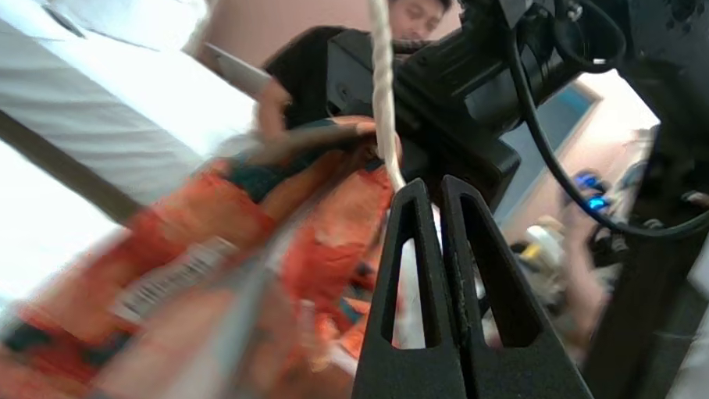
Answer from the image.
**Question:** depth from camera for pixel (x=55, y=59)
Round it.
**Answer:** 137 cm

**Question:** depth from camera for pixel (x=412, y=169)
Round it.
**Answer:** 24 cm

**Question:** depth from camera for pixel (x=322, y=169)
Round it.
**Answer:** 20 cm

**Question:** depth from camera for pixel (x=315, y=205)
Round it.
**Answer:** 19 cm

